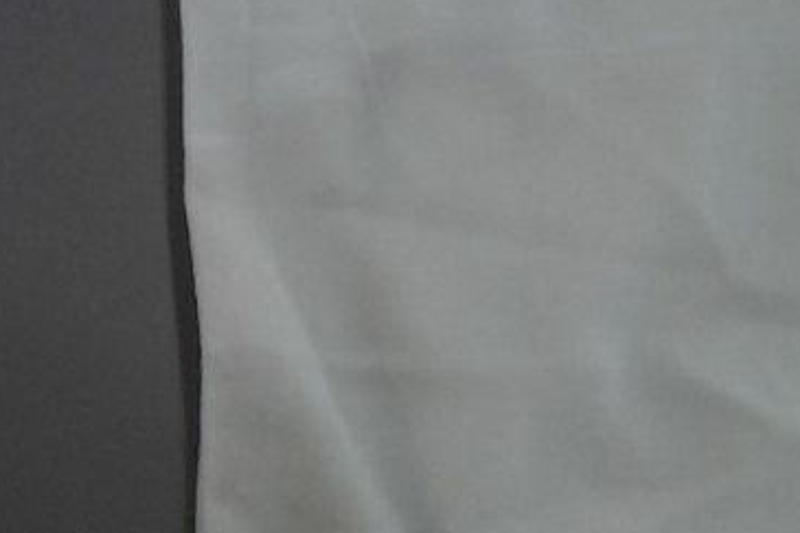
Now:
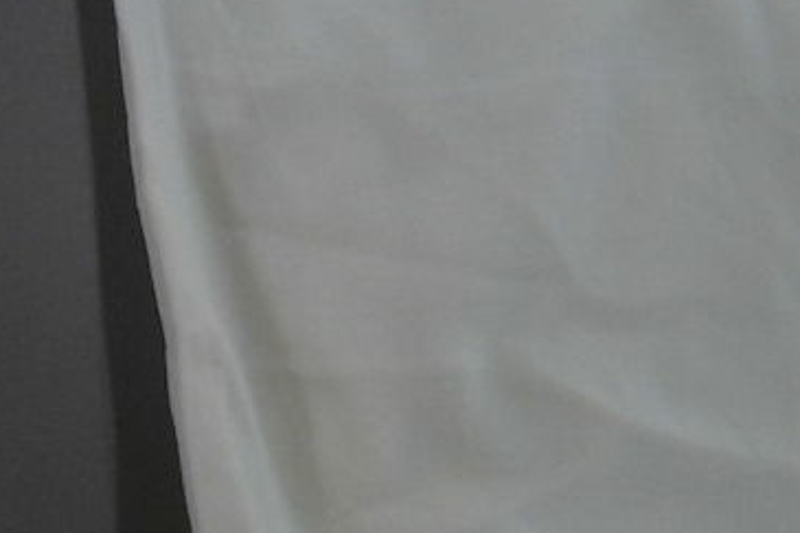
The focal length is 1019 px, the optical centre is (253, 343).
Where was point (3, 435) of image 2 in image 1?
[73, 440]
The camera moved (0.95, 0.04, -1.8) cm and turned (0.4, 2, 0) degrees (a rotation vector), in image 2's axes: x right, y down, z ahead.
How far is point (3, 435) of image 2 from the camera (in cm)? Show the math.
In image 1: (73, 440)
Lens distortion: small
With the camera's turn undone = (73, 440) rotated by (-0.4, -2, 0) degrees = (36, 448)
Parallax in x = 36 - 3 = 33 px
Pixels from centre = 36 - 253 = -217 px
Depth = (focal length · move right - pixels from centre · move ahead) / parallax = (1019 · 0.95 - (-217) · (-1.8)) / 33 = (968.05 - 390.6) / 33 = 577.45 / 33 = 17.5 cm
